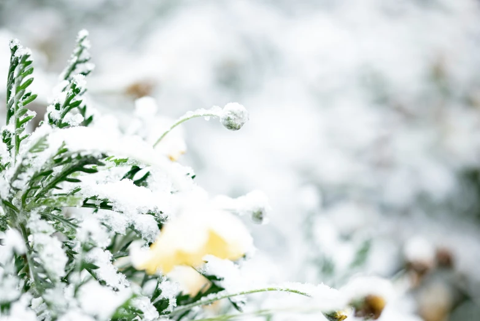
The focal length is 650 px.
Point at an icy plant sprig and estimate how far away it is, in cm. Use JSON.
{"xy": [17, 99], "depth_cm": 36.5}
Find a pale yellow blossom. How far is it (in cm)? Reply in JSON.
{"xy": [196, 241], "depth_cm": 30.5}
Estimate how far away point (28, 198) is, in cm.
36.5
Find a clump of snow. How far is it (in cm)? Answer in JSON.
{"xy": [247, 205], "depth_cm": 37.6}
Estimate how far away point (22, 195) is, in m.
0.36
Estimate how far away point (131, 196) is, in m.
0.36
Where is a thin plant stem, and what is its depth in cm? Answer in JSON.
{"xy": [235, 294], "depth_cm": 36.1}
